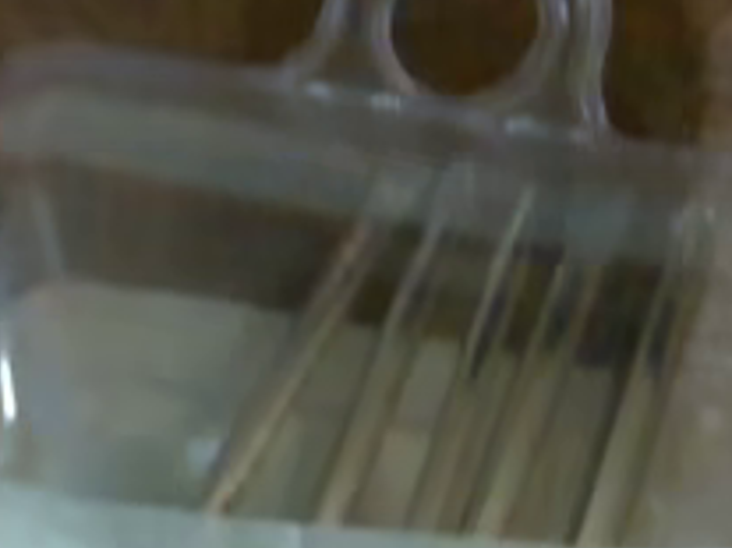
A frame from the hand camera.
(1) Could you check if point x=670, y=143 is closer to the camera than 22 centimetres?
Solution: Yes
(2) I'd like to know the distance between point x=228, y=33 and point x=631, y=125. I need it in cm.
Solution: Roughly 3.9 centimetres in a straight line.
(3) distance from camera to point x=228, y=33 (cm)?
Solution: 11.0 centimetres from the camera.
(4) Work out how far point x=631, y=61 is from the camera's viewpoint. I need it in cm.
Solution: The depth is 11.2 centimetres.
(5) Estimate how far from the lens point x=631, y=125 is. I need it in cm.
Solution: Roughly 11.4 centimetres from the viewpoint.
